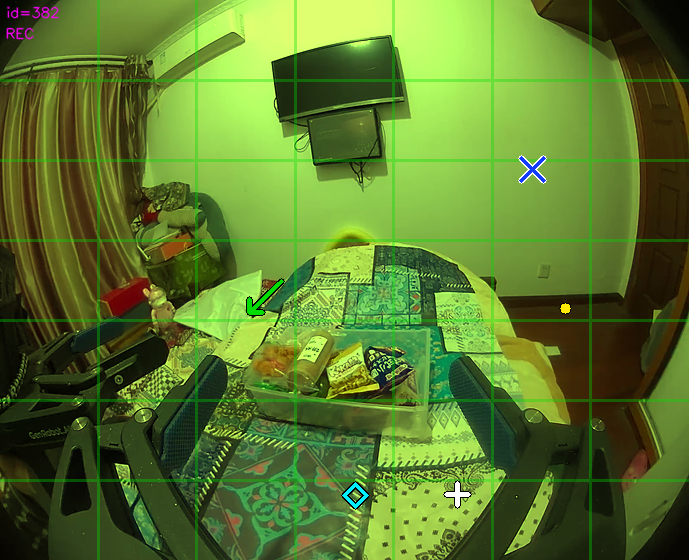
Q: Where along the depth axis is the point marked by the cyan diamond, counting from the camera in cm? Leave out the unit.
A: 23.9
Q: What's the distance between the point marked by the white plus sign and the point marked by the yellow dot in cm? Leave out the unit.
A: 185.5
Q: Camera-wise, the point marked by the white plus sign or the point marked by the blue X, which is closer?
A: point marked by the white plus sign
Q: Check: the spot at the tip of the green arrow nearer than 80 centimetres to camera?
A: No.
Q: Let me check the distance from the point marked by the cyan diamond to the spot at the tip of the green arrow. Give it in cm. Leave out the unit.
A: 90.8
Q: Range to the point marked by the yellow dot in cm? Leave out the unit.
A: 134.7
